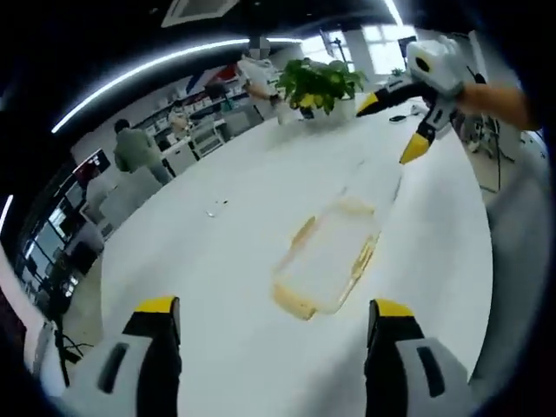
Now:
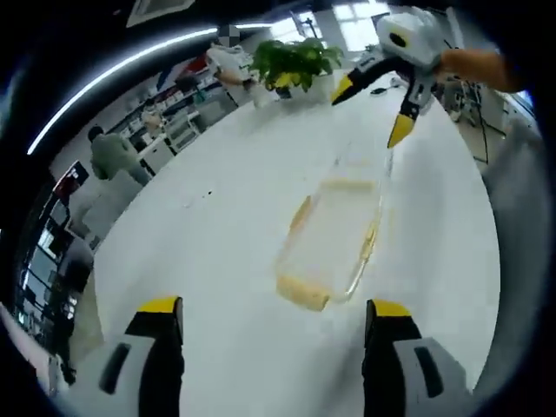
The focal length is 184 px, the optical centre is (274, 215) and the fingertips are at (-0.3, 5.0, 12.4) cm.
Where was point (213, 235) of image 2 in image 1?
[222, 242]
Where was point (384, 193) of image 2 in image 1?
[385, 218]
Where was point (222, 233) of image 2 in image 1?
[231, 240]
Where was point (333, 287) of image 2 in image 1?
[322, 300]
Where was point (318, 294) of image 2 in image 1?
[306, 305]
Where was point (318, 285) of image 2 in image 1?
[308, 297]
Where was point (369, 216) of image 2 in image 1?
[365, 241]
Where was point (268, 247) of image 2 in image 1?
[270, 258]
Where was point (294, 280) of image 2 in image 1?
[286, 290]
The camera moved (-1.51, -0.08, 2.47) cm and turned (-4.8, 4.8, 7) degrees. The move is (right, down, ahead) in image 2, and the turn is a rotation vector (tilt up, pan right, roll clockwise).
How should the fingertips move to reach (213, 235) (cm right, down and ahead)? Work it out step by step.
Same point in image 1: (222, 242)
Lens distortion: small
Corrected for the turn = (222, 242) rotated by (4.8, -4.8, -7) degrees = (208, 234)
Shift in x = 208 − 213 = -5 px, too small to triangulate
Estimated depth ≈ 32.3 cm
Right of the camera ≈ -11.3 cm
Down from the camera ≈ 3.8 cm
From the fingertips = (right, down, depth) − fingertips = (-11.3, 3.8, 32.3) − (-0.3, 5.0, 12.4) = (-11.0, -1.2, 19.9) cm
Between the fingers? no
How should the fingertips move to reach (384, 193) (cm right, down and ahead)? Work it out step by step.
Same point in image 1: (385, 218)
Lens distortion: noticeable, but triangulation still works here
Corrected for the turn = (385, 218) rotated by (4.8, -4.8, -7) degrees = (364, 191)
Shift in x = 364 − 384 = -20 px
Pixels from centre = 364 − 274 = 90 px
Depth = (focal length × move right − pixels from centre × move ahead) ÷ shift = (184 × (-1.51) − 90 × 2.47) ÷ (-20) = (-277.84 − 222.3) ÷ (-20) = -500.14 ÷ (-20) = 25.0 cm
Right of the camera ≈ 17.2 cm
Down from the camera ≈ -3.5 cm
From the fingertips = (right, down, depth) − fingertips = (17.2, -3.5, 25.0) − (-0.3, 5.0, 12.4) = (17.5, -8.5, 12.6) cm
Between the fingers? no
